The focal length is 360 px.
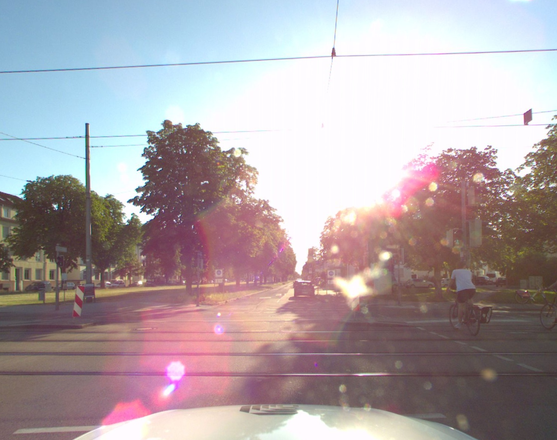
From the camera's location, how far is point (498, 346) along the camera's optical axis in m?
7.28

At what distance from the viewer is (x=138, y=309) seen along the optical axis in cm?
1815

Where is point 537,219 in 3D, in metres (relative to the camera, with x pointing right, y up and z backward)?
(13.84, -0.04, -20.08)

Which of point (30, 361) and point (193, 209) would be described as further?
point (193, 209)

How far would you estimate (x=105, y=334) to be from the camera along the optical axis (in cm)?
931

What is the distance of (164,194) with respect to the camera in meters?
26.2

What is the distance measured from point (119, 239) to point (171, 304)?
38427 millimetres

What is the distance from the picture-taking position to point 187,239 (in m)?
29.1

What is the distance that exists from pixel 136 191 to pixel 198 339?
20.5 meters

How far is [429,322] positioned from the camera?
11.3 m

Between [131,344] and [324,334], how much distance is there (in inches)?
185

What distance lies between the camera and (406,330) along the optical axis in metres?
9.88

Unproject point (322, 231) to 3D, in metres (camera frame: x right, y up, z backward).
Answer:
(5.18, -1.46, -43.98)

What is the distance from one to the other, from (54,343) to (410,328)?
363 inches

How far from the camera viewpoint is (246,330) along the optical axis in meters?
9.88

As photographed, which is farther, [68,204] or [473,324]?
[68,204]

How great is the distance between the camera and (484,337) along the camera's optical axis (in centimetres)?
849

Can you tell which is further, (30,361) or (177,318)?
(177,318)

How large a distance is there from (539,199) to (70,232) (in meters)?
49.6

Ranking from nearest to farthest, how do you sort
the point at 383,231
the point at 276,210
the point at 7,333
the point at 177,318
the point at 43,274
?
the point at 7,333 → the point at 177,318 → the point at 383,231 → the point at 276,210 → the point at 43,274

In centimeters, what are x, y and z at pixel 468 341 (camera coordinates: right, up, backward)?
(421, -268, -789)

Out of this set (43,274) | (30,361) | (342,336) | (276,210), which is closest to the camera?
(30,361)

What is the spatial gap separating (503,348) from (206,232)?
20.3 meters
